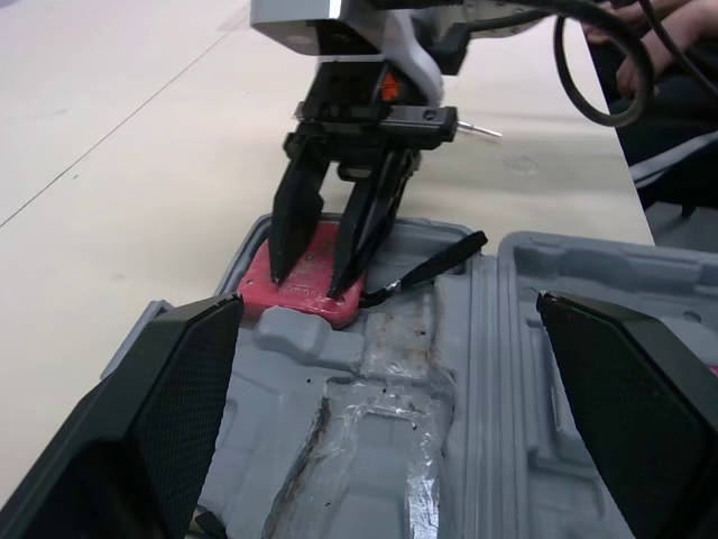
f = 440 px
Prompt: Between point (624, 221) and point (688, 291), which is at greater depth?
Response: Point (624, 221)

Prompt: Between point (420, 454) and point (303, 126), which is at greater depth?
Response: Point (303, 126)

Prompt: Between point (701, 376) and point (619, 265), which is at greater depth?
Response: Point (619, 265)

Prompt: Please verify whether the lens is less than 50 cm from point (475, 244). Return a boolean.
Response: True

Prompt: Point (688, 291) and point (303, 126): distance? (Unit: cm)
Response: Approx. 19.6 cm

